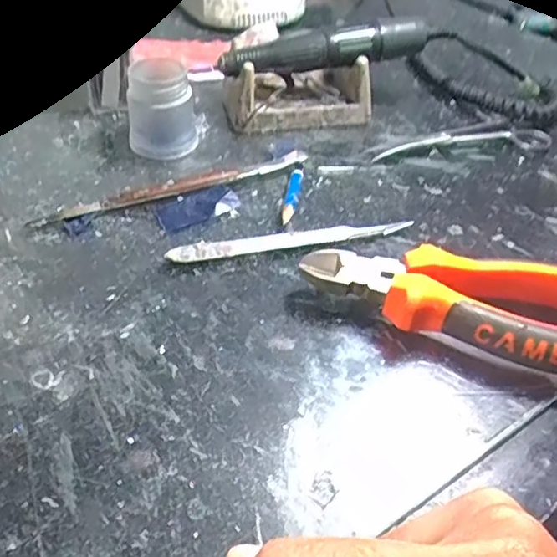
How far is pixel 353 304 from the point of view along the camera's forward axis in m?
0.299

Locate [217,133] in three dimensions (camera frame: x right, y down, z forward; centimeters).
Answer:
(-4.3, -10.1, 41.2)

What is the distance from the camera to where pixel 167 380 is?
260mm

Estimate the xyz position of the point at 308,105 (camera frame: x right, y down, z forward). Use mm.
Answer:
(21, -123, 422)

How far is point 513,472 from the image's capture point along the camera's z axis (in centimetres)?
23.8

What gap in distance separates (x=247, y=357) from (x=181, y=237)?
0.296 feet

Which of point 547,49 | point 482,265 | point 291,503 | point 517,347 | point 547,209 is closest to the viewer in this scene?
point 291,503

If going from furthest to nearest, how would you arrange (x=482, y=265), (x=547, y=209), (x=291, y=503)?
1. (x=547, y=209)
2. (x=482, y=265)
3. (x=291, y=503)

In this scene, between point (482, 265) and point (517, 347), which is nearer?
point (517, 347)

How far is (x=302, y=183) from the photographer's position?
369 millimetres

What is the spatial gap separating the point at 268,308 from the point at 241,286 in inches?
0.79

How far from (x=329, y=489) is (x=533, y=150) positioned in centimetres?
29.7

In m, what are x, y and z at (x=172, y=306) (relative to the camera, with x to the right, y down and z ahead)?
(-0.052, 0.014, 0.291)

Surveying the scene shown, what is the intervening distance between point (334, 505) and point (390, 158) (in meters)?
0.243

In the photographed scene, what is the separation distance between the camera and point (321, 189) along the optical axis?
1.203 ft

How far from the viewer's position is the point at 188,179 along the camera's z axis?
0.355 m

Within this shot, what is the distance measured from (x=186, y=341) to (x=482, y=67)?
37.4 cm

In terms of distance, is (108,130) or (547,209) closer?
(547,209)

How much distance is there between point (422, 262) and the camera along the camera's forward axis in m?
0.295

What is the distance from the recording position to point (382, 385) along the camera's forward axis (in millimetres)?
264

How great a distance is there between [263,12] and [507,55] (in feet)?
0.759

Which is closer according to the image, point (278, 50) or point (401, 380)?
point (401, 380)

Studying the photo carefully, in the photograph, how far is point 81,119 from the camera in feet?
1.358
